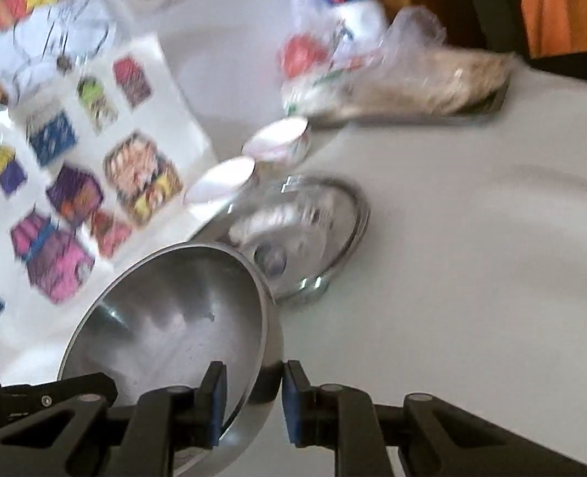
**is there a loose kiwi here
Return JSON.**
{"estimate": false}

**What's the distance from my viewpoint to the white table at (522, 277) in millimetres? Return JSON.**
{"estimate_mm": 237}

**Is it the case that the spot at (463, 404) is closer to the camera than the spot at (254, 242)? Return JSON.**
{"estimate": true}

